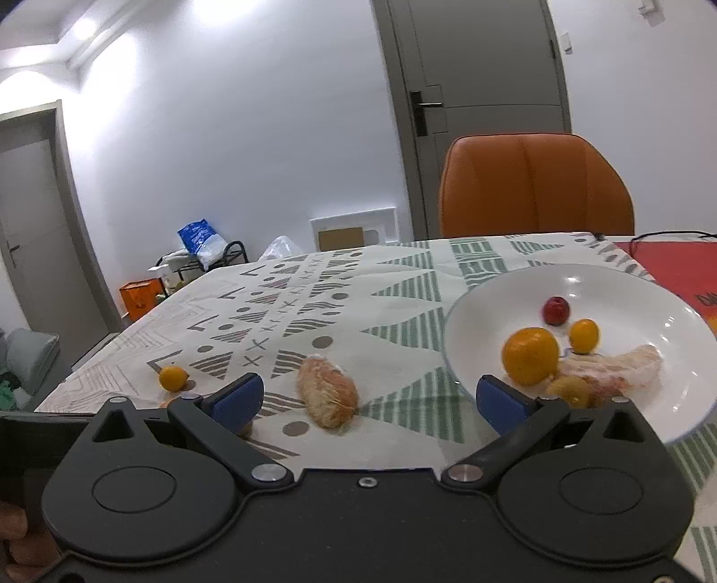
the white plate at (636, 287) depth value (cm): 22
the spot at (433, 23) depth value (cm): 120
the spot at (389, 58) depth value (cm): 133
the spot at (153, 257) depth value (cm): 208
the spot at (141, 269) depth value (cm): 215
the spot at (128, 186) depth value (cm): 186
